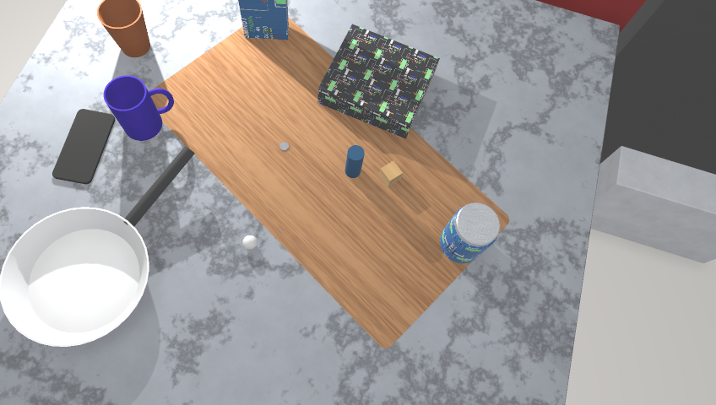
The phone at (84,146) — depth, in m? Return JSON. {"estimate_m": 1.04}
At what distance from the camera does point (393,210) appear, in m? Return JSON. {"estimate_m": 1.05}
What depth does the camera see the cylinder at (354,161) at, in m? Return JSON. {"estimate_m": 1.00}
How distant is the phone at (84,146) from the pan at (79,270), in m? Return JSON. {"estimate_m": 0.24}
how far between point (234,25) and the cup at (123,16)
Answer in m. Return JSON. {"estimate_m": 0.22}
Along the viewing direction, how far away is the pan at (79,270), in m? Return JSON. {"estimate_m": 0.96}
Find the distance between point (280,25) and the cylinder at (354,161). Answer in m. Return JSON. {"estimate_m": 0.36}
